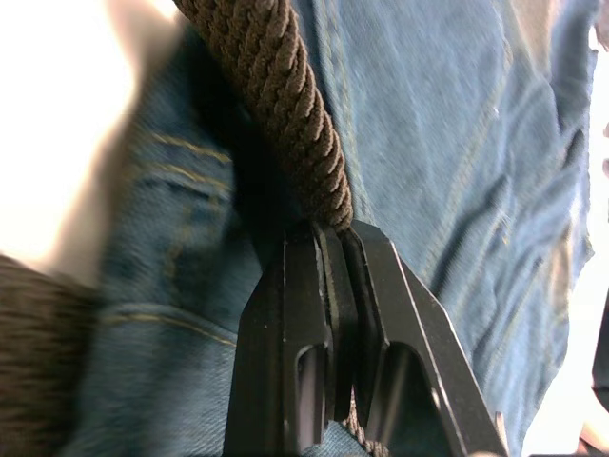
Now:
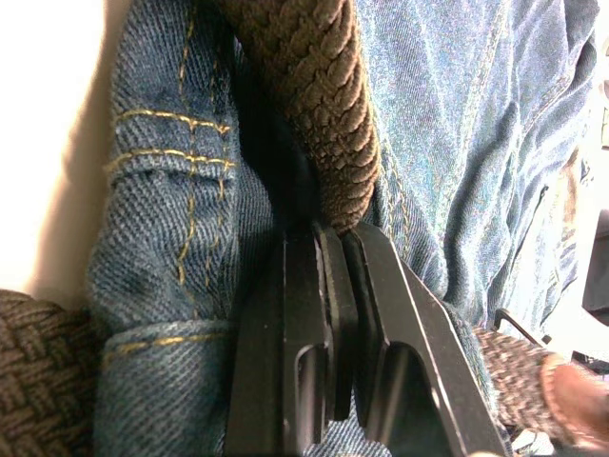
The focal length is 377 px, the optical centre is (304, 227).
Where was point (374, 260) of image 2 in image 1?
on the gripper
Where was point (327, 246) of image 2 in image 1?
on the gripper
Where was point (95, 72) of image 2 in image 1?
[126, 121]
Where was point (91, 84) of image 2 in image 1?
[122, 129]
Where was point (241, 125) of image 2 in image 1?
[236, 173]
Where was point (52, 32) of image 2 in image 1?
[101, 91]
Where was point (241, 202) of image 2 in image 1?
[228, 235]
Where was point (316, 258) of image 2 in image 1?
on the gripper
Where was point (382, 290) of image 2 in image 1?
on the gripper
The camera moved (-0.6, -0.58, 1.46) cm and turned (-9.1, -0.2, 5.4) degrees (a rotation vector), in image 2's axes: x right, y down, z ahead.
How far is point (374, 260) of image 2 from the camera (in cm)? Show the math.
Match in image 1: it moves with the camera, so can't triangulate
Depth by eye ≈ 7.0 cm
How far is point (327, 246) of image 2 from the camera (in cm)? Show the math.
Match in image 1: it moves with the camera, so can't triangulate
Depth by eye ≈ 7.7 cm
